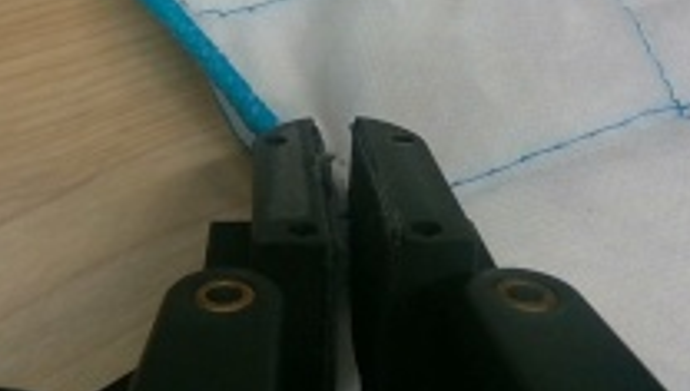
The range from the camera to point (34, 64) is 118 millimeters.
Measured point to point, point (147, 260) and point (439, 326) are 49 millimeters apart.
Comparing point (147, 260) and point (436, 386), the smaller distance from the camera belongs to point (436, 386).
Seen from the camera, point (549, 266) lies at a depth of 113 millimeters.
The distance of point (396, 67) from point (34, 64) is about 62 millimeters.
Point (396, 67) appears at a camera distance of 120 millimeters.
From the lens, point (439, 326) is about 80 millimeters away.
